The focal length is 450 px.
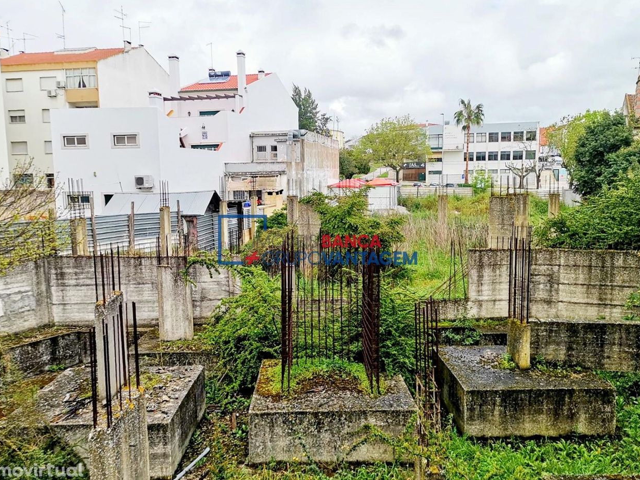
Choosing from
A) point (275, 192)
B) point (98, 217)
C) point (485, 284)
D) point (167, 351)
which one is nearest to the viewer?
point (167, 351)

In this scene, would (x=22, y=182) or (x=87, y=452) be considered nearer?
(x=87, y=452)

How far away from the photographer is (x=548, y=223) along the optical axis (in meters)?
9.73

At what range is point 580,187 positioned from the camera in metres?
21.3

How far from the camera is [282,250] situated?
5.39 meters

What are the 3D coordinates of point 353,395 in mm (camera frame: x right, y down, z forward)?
(399, 1827, 5325)

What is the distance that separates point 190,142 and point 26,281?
1881 centimetres

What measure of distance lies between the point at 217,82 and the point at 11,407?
2989 centimetres

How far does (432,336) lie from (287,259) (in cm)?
221

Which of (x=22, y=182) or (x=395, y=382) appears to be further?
(x=22, y=182)

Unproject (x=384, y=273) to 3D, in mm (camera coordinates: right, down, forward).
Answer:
(1376, 718, 9665)

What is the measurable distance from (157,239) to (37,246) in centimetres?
197

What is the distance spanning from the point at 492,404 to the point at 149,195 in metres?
15.4

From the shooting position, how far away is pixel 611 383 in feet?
18.5

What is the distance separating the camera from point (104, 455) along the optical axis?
314 cm

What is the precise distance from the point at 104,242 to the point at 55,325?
9.91ft

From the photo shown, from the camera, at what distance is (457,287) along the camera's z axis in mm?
10262

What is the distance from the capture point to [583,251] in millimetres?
8286

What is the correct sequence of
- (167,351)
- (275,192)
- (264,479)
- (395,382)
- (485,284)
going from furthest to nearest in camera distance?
(275,192) → (485,284) → (167,351) → (395,382) → (264,479)

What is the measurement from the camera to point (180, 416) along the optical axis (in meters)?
5.16

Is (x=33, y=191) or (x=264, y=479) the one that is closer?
(x=264, y=479)

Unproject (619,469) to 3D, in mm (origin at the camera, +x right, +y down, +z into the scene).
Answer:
(3027, 2327, 4599)

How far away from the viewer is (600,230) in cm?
883
